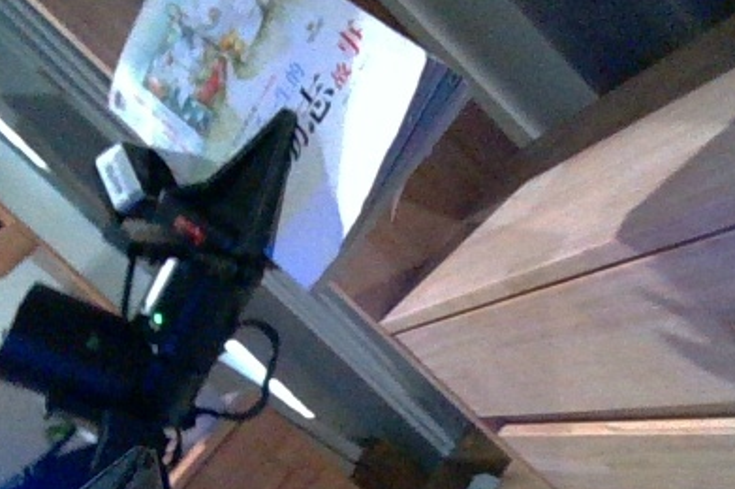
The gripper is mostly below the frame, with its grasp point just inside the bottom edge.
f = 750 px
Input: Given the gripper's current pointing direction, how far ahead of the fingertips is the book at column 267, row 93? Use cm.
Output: around 32.4 centimeters
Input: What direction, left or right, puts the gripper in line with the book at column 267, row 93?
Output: left
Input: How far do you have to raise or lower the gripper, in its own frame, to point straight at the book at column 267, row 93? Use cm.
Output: down 3.0 centimeters
